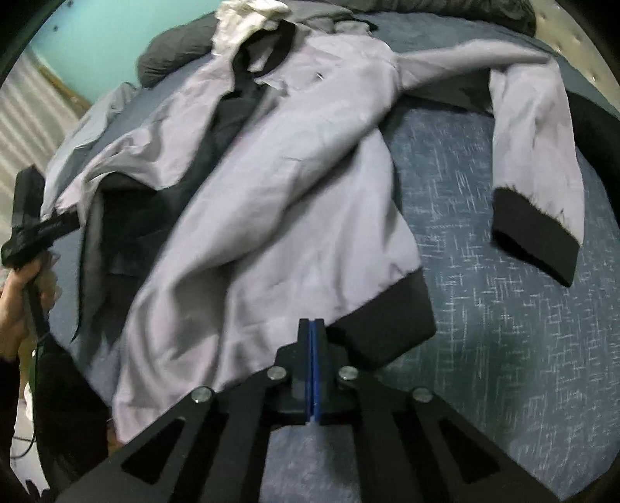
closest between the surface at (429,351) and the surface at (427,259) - The surface at (429,351)
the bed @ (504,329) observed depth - 11.7cm
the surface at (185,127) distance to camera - 32.8cm
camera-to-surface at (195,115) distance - 32.3cm
